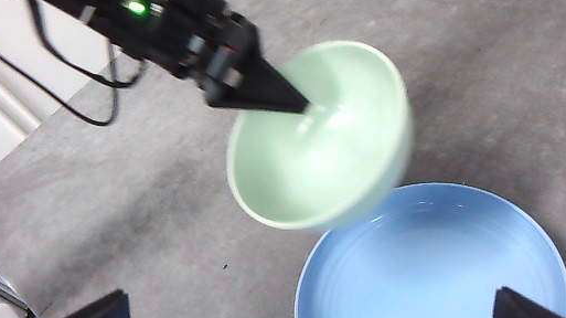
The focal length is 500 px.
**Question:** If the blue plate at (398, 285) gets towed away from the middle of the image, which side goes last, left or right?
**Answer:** Left

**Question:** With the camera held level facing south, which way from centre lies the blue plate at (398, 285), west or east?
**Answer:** West

